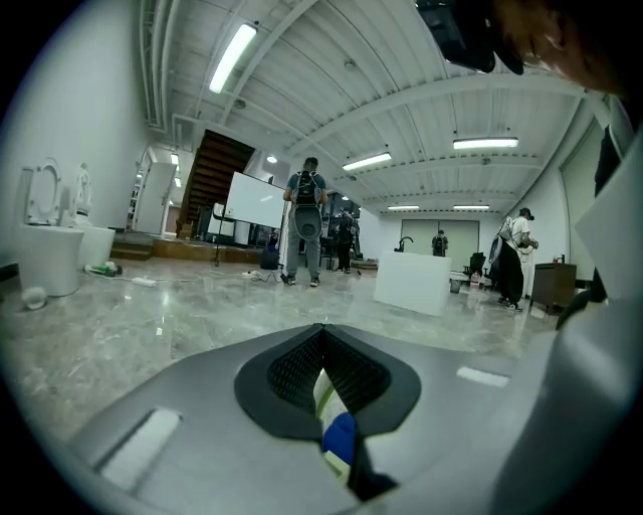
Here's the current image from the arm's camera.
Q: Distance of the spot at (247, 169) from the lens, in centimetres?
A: Around 353.7cm.
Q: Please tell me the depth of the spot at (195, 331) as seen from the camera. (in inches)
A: Roughly 21.8in from the viewpoint.
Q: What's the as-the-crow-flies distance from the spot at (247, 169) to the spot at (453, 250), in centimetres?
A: That's roughly 781.1cm.
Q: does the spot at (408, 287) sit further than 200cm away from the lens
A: No
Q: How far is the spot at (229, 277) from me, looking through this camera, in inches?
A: About 66.2in from the camera.
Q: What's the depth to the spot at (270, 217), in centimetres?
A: Maybe 297.6cm.
